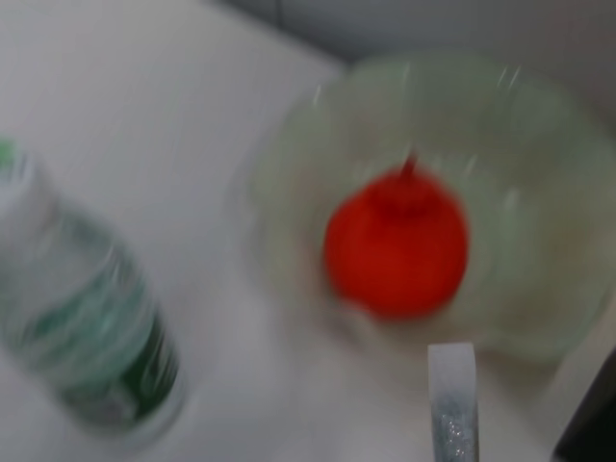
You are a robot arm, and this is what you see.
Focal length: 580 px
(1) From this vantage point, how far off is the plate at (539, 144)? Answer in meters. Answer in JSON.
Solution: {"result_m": 0.374}
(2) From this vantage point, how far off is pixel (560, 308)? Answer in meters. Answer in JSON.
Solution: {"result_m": 0.305}
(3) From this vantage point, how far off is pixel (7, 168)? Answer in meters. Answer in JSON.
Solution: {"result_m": 0.184}
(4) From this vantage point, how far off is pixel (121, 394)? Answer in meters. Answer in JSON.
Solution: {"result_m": 0.260}
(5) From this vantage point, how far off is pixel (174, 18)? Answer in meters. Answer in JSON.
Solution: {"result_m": 0.515}
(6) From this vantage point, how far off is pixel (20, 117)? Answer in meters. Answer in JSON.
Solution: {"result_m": 0.454}
